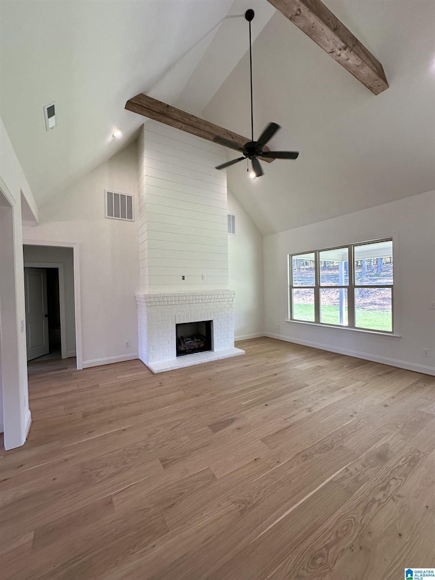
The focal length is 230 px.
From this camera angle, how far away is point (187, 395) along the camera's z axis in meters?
3.14

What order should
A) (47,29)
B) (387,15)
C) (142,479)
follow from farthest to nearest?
(387,15)
(142,479)
(47,29)

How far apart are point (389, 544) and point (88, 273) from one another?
4.85 meters

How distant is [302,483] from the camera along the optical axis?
1.73m

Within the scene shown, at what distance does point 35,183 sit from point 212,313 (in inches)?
139

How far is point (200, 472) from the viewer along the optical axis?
184 cm

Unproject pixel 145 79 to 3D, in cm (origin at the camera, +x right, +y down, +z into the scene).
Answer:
(-89, -259, 287)

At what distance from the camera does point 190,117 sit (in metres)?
4.08

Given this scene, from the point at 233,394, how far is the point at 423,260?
3.68 meters

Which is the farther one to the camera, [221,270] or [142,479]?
[221,270]

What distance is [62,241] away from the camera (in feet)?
13.4

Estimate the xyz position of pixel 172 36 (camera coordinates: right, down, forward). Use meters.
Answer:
(-0.46, -2.64, 2.42)

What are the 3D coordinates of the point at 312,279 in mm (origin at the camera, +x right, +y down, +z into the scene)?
(2274, -259, 5531)

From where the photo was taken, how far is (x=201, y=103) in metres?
4.54

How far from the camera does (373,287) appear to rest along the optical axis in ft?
14.4

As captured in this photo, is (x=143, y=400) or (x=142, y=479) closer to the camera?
(x=142, y=479)

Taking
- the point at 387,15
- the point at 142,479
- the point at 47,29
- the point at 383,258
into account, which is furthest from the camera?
the point at 383,258

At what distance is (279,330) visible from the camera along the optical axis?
20.5 ft

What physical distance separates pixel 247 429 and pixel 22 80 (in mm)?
3293

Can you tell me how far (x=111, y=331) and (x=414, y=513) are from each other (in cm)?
455

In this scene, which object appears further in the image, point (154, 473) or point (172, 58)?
point (172, 58)

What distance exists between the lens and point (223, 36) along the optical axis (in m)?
3.30

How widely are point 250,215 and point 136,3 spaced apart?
4.89 meters
